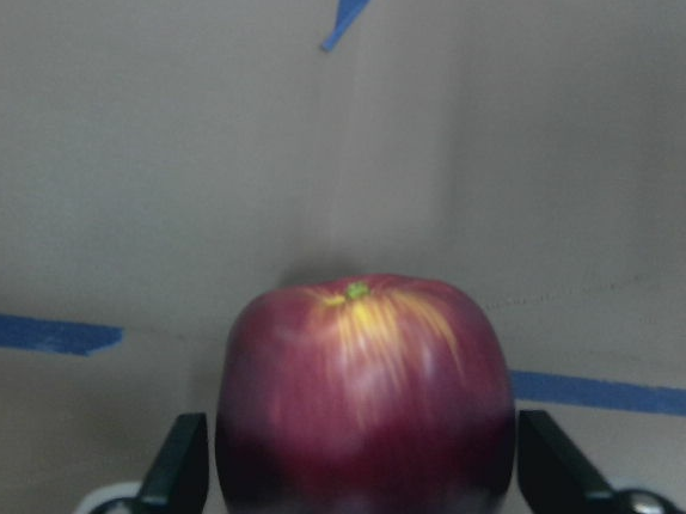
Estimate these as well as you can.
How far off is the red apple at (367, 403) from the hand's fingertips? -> Looks like 41mm.
